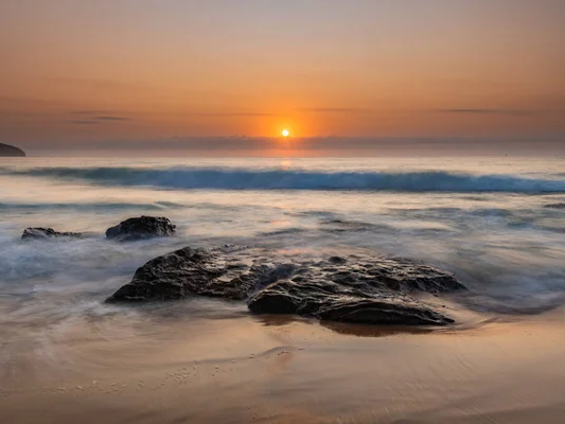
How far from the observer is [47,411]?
3081 millimetres

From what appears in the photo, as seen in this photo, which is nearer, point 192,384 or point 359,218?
point 192,384

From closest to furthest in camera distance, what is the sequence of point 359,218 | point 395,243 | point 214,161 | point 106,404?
point 106,404, point 395,243, point 359,218, point 214,161

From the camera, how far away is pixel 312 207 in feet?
60.2

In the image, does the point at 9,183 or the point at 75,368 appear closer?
the point at 75,368

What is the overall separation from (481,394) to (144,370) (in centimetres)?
233

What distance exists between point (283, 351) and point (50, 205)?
1698 centimetres

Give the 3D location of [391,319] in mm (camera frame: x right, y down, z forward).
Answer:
(1037, 1022, 4868)

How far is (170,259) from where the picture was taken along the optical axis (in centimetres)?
680

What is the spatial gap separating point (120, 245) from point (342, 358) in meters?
6.87

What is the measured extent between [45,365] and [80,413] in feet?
3.34

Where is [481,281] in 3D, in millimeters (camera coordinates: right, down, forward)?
(2753, 960, 7102)

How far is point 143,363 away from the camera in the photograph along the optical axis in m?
3.90

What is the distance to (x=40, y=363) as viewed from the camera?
3.91 meters

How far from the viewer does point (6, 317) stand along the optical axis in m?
5.26

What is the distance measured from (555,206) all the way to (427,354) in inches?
688

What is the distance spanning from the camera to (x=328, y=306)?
518cm

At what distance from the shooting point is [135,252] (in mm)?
9093

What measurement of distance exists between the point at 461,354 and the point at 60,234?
8938 mm

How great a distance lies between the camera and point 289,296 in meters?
5.45

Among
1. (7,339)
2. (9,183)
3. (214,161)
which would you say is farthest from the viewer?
(214,161)

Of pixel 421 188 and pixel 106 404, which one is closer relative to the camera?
pixel 106 404

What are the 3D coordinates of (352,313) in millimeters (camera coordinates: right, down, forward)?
(677, 980, 4956)
